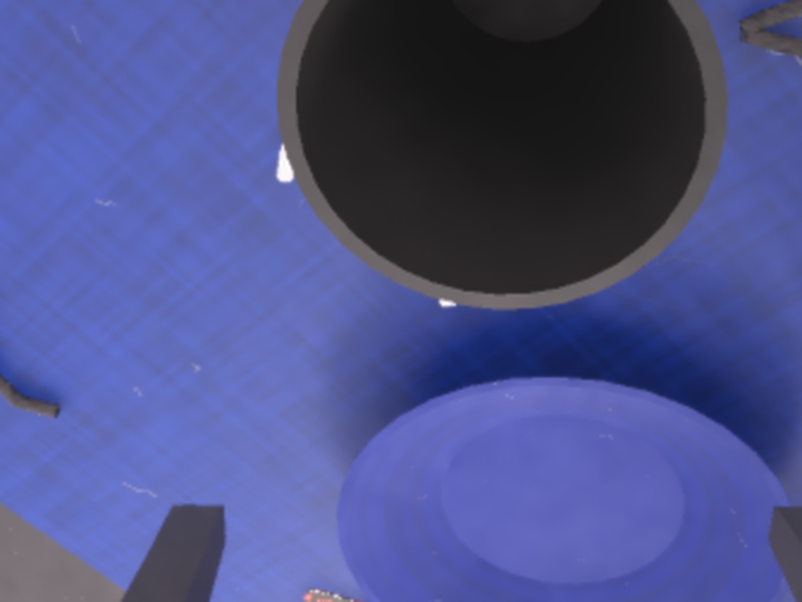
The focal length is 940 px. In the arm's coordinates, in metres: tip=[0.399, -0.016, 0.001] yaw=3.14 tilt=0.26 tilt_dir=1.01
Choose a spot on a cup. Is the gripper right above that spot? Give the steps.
Cup: at (504, 89)
Spot straight below the gripper: (520, 304)
Error right in the picture ≈ -0.008 m
Error up in the picture ≈ 0.009 m
Picture right, in the arm's axes = (cos(yaw), sin(yaw)) = (cos(3.14), sin(3.14)) = (-1.000, 0.002)
Picture up, in the arm's axes = (-sin(yaw), cos(yaw)) = (-0.002, -1.000)
Move = error right × picture right + error up × picture up = -0.008 × (-1.000, 0.002) + 0.009 × (-0.002, -1.000) = (0.008, -0.009) m
New position = tip + move = (0.399, -0.016) + (0.008, -0.009) = (0.407, -0.025) m
Length of the move = √(0.008² + (-0.009)²) = 0.012 m
Lined up (within 0.02 m)? 0.012 < 0.02, so yes
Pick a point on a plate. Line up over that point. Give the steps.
Plate: at (564, 531)
Spot straight below the gripper: (520, 304)
Error right in the picture ≈ 0.020 m
Error up in the picture ≈ -0.159 m
Picture right, in the arm's axes = (cos(yaw), sin(yaw)) = (cos(3.14), sin(3.14)) = (-1.000, 0.002)
Picture up, in the arm's axes = (-sin(yaw), cos(yaw)) = (-0.002, -1.000)
Move = error right × picture right + error up × picture up = 0.020 × (-1.000, 0.002) + (-0.159) × (-0.002, -1.000) = (-0.020, 0.159) m
New position = tip + move = (0.399, -0.016) + (-0.020, 0.159) = (0.379, 0.143) m
Length of the move = √((-0.020)² + 0.159²) = 0.160 m
Lined up to begin with (within 0.02 m)? 0.160 ≥ 0.02, so no
